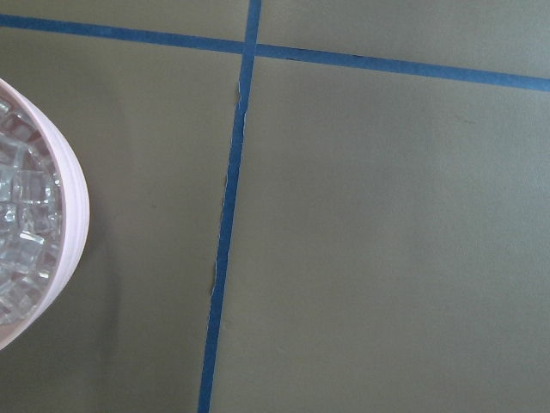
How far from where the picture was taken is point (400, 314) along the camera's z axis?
0.331 m

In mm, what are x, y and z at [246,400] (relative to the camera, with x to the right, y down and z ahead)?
(-25, 164, 334)

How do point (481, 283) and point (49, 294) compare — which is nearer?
point (49, 294)

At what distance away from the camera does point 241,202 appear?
33.1 cm

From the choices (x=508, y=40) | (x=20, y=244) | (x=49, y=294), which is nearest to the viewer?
(x=49, y=294)

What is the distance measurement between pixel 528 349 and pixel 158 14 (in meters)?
0.415

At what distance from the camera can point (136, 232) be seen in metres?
0.332

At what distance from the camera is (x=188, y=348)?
333mm

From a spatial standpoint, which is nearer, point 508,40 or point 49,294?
point 49,294

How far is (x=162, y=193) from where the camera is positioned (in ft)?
1.088

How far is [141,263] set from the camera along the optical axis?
1.092ft

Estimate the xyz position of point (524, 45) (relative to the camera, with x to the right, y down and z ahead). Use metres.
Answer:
(0.204, -0.132, 0.325)

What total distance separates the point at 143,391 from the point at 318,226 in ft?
0.663

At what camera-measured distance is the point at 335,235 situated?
0.331m

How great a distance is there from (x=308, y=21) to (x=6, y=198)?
26.5cm

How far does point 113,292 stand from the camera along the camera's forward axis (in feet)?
1.094

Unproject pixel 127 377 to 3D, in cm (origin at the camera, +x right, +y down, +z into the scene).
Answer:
(-12.5, 14.5, 33.4)

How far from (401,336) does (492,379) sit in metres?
0.084

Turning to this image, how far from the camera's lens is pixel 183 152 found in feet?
1.085

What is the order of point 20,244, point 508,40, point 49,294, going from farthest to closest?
point 508,40 > point 20,244 > point 49,294

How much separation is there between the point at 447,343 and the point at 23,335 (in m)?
0.356

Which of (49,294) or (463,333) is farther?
(463,333)

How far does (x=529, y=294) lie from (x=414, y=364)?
4.40 inches
